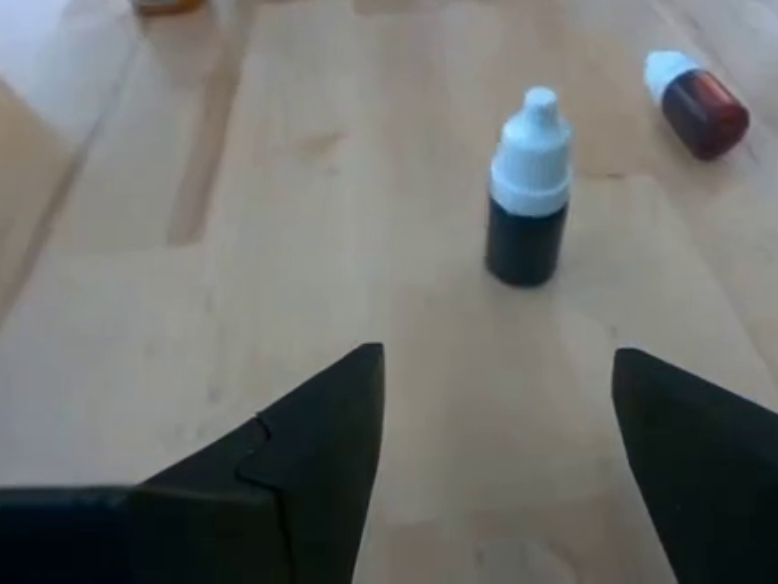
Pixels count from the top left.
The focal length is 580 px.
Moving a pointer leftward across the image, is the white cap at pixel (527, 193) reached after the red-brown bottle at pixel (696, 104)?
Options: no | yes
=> yes
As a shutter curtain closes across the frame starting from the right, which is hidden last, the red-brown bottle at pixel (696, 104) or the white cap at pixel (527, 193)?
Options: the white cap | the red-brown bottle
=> the white cap
